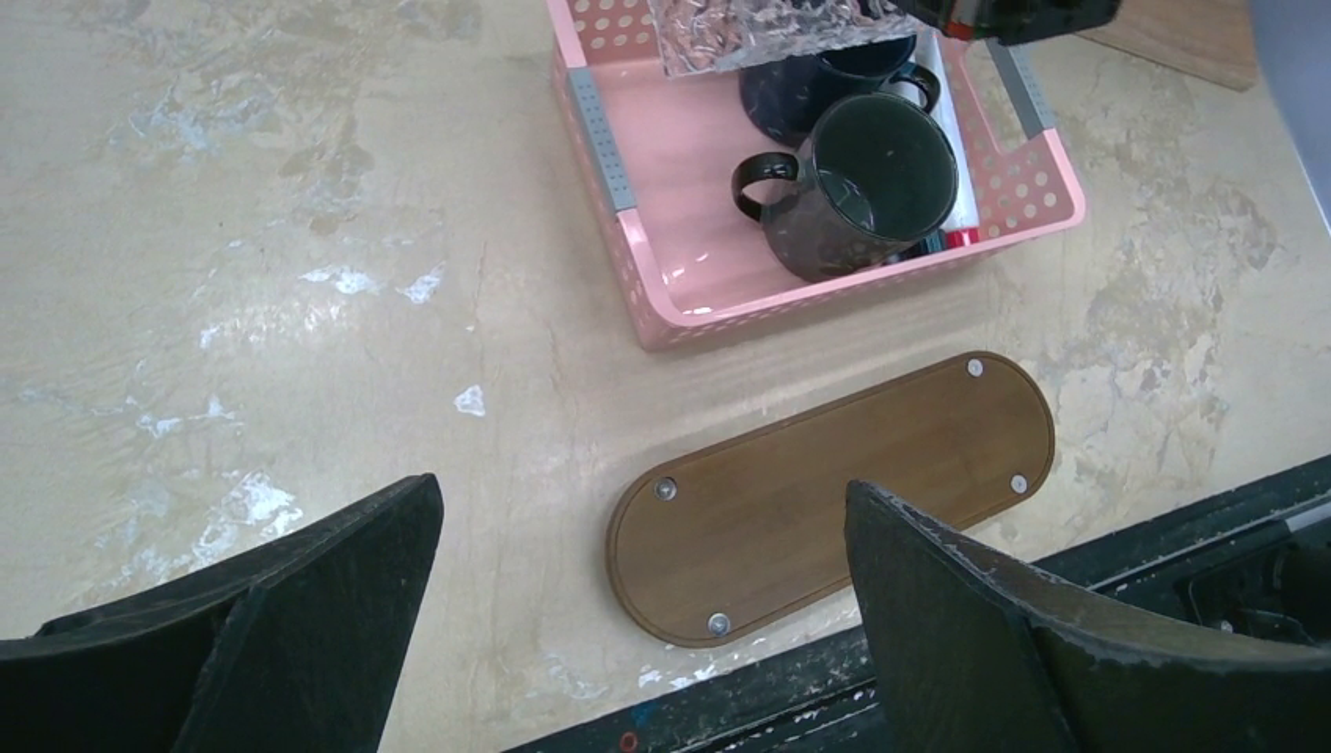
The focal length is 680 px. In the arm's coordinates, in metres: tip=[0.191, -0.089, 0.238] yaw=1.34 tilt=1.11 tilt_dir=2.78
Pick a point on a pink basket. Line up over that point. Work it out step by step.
Pink basket: at (663, 132)
Going straight down, the gripper lands at: (548, 527)
Error right in the image ≈ 0.060 m
Error up in the image ≈ 0.252 m
Image right, in the arm's axes = (cos(yaw), sin(yaw)) = (cos(1.34), sin(1.34)) = (0.229, 0.973)
Image up, in the arm's axes = (-sin(yaw), cos(yaw)) = (-0.973, 0.229)
Move = error right × image right + error up × image up = 0.060 × (0.229, 0.973) + 0.252 × (-0.973, 0.229) = (-0.231, 0.116) m
New position = tip + move = (0.191, -0.089) + (-0.231, 0.116) = (-0.040, 0.027) m
Distance to move = √((-0.231)² + 0.116²) = 0.258 m
Lined up to begin with (within 0.02 m)? 0.258 ≥ 0.02, so no
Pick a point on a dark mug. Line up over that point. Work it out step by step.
Dark mug: at (867, 189)
Going straight down, the gripper lands at: (548, 527)
Error right in the image ≈ 0.165 m
Error up in the image ≈ 0.191 m
Image right, in the arm's axes = (cos(yaw), sin(yaw)) = (cos(1.34), sin(1.34)) = (0.229, 0.973)
Image up, in the arm's axes = (-sin(yaw), cos(yaw)) = (-0.973, 0.229)
Move = error right × image right + error up × image up = 0.165 × (0.229, 0.973) + 0.191 × (-0.973, 0.229) = (-0.148, 0.204) m
New position = tip + move = (0.191, -0.089) + (-0.148, 0.204) = (0.043, 0.115) m
Distance to move = √((-0.148)² + 0.204²) = 0.252 m
Lined up to begin with (within 0.02 m)? 0.252 ≥ 0.02, so no
